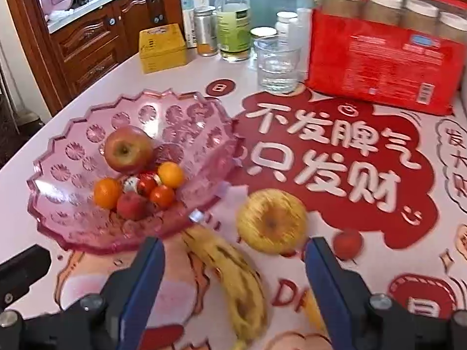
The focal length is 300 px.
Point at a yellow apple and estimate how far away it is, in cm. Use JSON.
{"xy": [272, 222], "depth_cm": 28.2}
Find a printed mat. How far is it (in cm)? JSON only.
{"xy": [337, 155], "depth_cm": 40.8}
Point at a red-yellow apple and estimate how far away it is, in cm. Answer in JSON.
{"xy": [128, 150], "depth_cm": 36.9}
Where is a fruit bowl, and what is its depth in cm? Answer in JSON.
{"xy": [76, 165], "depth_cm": 37.8}
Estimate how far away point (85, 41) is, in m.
1.300
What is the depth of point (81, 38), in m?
1.263
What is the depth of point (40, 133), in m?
0.501
